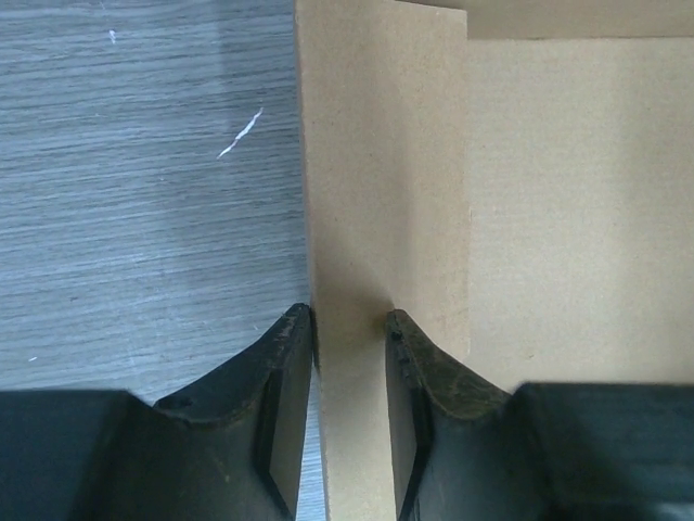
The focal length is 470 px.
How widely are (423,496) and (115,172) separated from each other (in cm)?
16.8

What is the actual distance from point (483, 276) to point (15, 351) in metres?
0.200

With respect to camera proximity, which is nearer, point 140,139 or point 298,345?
point 298,345

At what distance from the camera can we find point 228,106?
18.0 centimetres

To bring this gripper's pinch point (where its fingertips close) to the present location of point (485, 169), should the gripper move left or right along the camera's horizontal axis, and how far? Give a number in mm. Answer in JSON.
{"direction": "right", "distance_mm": 58}

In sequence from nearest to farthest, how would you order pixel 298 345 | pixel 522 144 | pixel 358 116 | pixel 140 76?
pixel 298 345, pixel 358 116, pixel 140 76, pixel 522 144

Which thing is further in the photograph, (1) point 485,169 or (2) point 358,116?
(1) point 485,169

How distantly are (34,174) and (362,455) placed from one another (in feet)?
0.523

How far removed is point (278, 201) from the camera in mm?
190

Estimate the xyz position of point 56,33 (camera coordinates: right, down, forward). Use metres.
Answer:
(-0.104, -0.082, 0.168)

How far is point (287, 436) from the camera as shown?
0.093m

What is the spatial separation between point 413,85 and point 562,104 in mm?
87

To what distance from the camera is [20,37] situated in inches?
6.60

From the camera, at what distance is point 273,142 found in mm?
185

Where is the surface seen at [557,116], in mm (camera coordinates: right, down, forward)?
(88, -60, 193)

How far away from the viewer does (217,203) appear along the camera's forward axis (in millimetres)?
188

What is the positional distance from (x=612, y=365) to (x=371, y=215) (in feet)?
0.523

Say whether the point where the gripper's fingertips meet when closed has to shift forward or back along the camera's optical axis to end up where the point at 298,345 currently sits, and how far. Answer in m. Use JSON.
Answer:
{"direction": "back", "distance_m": 0.034}

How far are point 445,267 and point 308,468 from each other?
12.8 cm

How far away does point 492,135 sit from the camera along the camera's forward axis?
7.57 inches

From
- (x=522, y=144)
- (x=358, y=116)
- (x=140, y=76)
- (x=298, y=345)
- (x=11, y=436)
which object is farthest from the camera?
(x=522, y=144)

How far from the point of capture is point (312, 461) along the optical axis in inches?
8.65

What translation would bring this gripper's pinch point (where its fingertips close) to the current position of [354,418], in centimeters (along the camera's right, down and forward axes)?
(0.3, 3.2, 0.0)

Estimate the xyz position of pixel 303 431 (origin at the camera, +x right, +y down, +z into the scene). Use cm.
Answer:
(-1.1, 4.5, 12.2)

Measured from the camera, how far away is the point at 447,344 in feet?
0.517

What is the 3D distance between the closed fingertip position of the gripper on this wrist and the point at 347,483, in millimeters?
54
